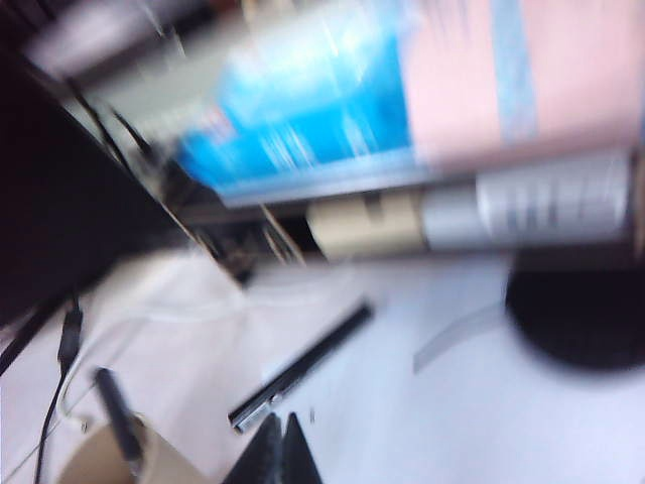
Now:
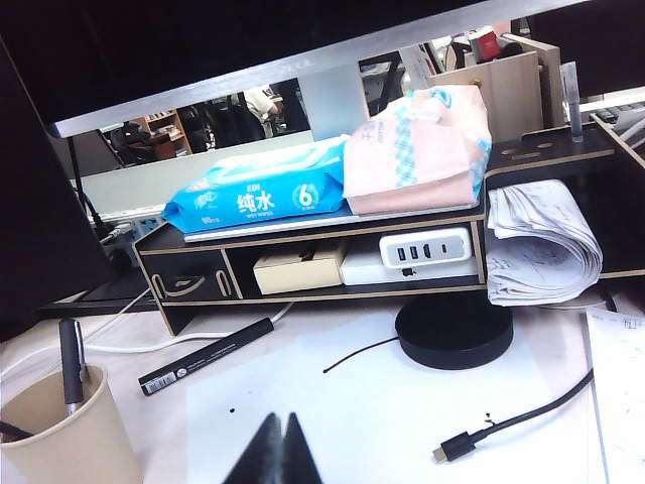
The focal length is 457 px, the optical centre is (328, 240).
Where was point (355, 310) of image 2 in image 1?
[445, 258]
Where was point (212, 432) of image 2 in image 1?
hidden
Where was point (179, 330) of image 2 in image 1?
[247, 281]
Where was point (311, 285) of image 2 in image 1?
[385, 246]
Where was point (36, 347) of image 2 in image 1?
[120, 302]
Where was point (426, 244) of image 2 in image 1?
[547, 200]
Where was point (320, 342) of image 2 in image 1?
[405, 312]
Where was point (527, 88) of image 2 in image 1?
out of view
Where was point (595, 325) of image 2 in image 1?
out of view
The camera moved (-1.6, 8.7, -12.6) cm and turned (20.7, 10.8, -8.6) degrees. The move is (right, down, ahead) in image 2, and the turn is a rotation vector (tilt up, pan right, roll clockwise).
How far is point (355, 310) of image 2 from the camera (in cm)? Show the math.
Match in image 1: (445, 258)
Lens distortion: small
Without the rotation = (445, 258) rotated by (-20.7, -10.8, 8.6) degrees = (345, 443)
Shift in y = 443 - 310 = 133 px
Pixels from centre = 443 - 240 = 203 px
Depth = (focal length × move down - pixels from centre × move ahead) / shift = (457 × 8.7 - 203 × (-12.6)) / 133 = (3975.9 - (-2557.8)) / 133 = 6533.7 / 133 = 49.1 cm
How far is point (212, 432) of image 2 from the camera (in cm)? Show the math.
Match in image 1: hidden, so can't triangulate
Depth ≈ 37.2 cm
